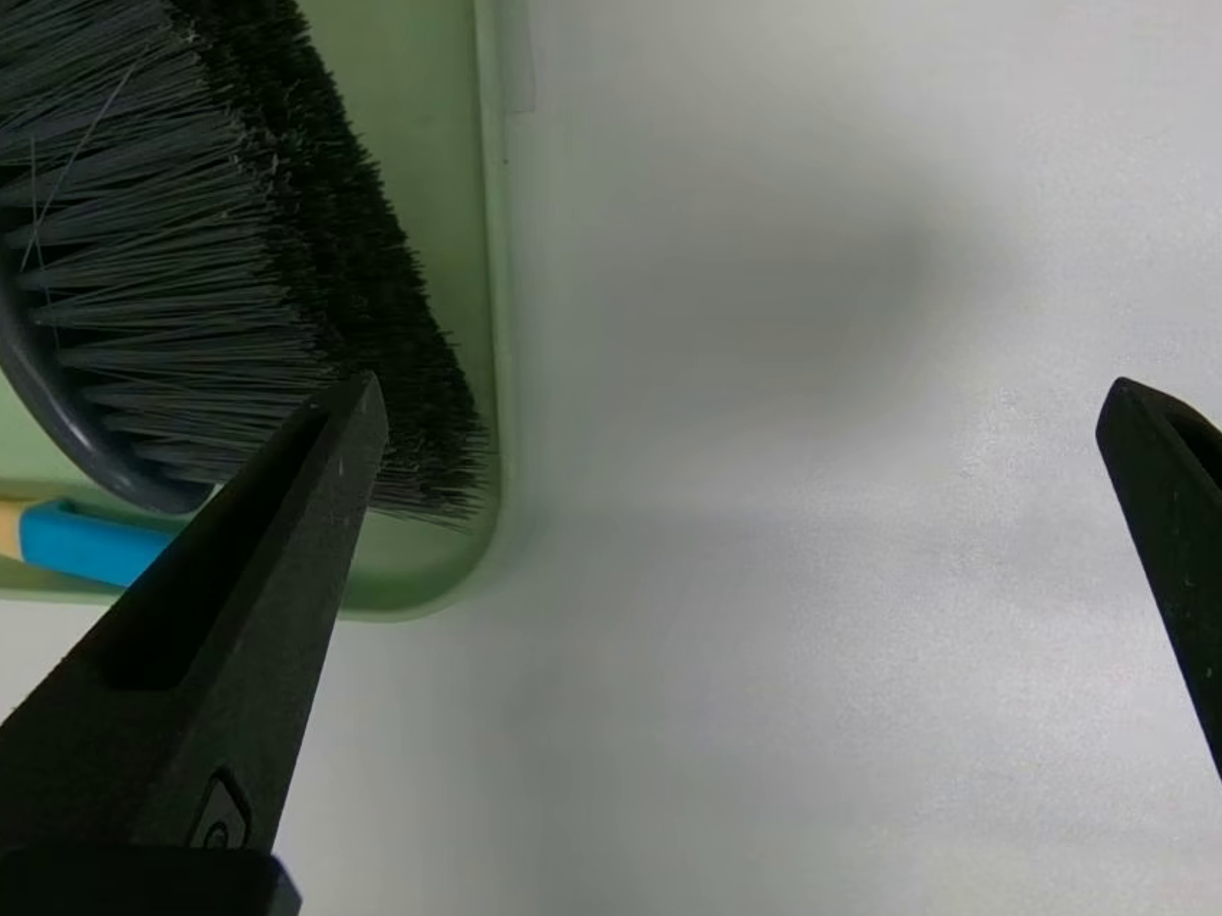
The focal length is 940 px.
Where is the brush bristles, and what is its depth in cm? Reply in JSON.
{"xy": [191, 216], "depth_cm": 15.8}
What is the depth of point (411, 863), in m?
0.243
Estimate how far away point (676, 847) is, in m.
0.230
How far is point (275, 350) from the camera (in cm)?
15.5
